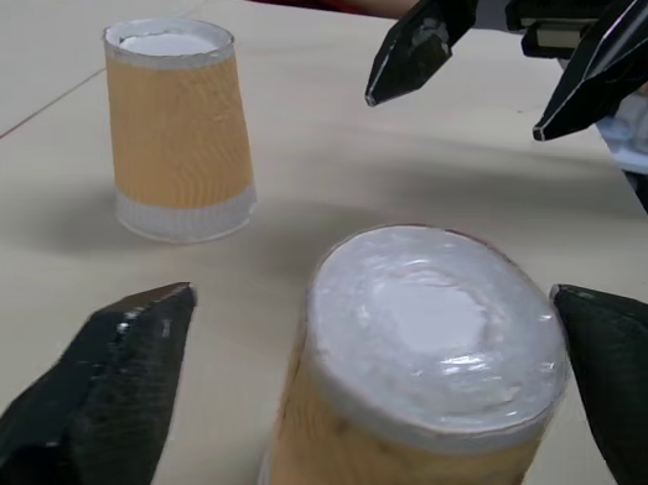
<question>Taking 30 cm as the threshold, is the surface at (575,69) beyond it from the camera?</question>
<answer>Nope</answer>
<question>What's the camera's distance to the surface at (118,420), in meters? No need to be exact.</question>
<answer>~0.06 m</answer>
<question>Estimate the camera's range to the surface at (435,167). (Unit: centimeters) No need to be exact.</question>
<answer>~31 cm</answer>
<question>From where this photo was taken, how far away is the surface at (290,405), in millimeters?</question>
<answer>~100 mm</answer>
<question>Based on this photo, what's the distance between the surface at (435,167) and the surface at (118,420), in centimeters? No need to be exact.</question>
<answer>~27 cm</answer>
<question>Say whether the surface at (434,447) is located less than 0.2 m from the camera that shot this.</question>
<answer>Yep</answer>
